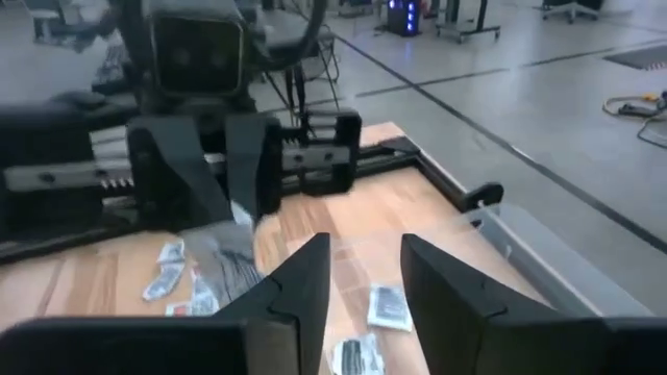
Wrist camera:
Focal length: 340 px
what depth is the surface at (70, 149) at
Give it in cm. Approximately 16.0 centimetres.
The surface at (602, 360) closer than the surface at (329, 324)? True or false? true
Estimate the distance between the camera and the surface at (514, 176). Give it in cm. I'd say 205.5 centimetres.
